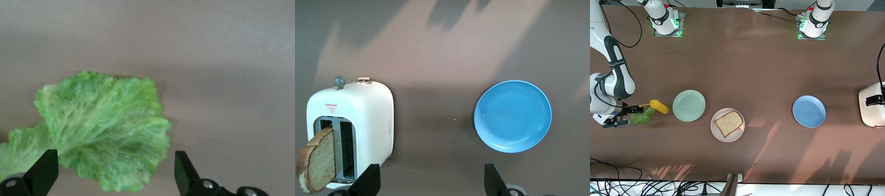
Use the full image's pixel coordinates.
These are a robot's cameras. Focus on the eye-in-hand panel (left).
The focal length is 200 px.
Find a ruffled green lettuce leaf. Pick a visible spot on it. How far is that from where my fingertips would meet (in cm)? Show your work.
Where the fingertips would meet: at (117, 155), depth ≈ 16.4 cm
Ruffled green lettuce leaf: at (104, 128), depth ≈ 16.7 cm
Forward = object depth - fingertip depth = 16.7 - 16.4 = 0.3 cm
Right of the fingertips ≈ -1.1 cm
Down from the fingertips ≈ -2.1 cm
Total distance = √(forward² + right² + down²) = √(0.3² + (-1.1)² + (-2.1)²) = 2.4 cm
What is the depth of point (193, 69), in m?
0.17
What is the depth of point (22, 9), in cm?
16.5
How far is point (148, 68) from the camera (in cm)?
17.4
